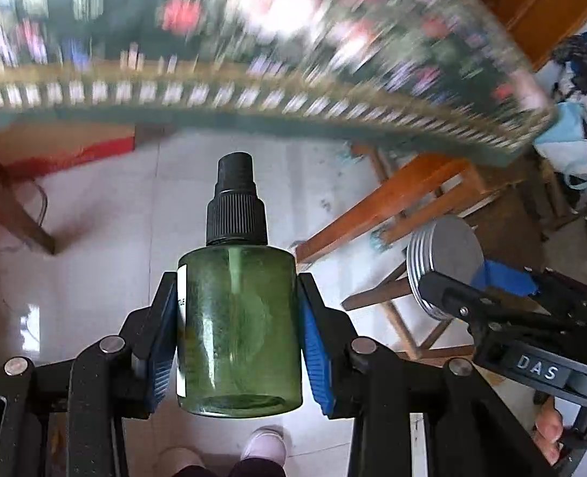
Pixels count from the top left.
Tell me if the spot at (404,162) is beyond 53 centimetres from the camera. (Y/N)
Y
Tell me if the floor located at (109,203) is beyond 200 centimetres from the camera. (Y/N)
N
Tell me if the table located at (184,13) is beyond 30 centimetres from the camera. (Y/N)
N
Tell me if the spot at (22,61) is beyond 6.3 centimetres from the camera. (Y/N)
Y
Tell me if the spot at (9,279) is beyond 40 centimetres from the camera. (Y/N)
Y
